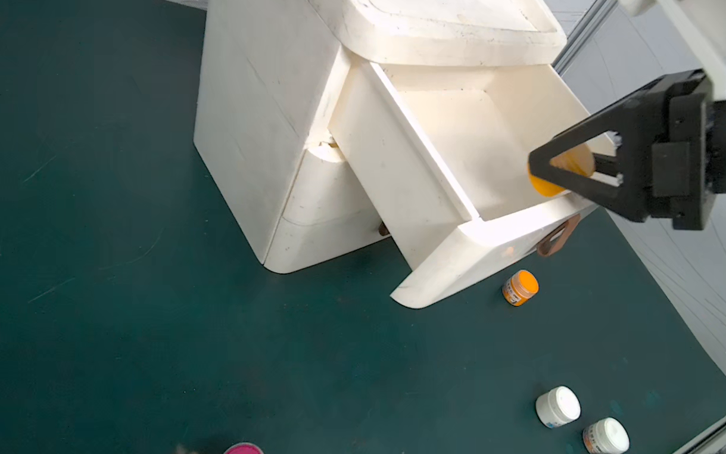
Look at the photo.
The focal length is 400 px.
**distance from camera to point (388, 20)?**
23.1 centimetres.

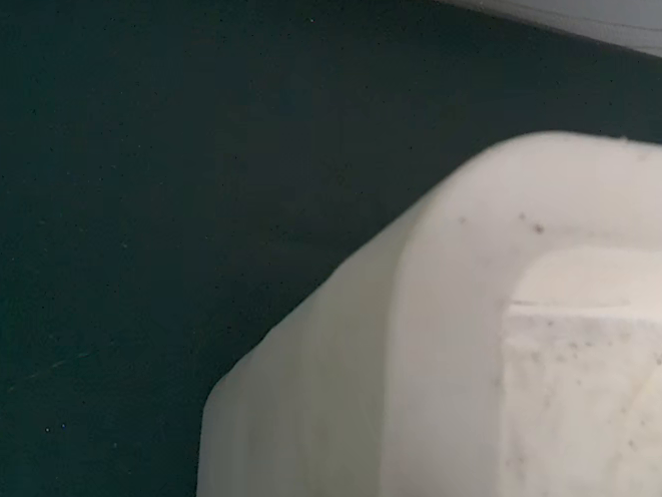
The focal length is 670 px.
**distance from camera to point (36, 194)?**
34.1 centimetres.

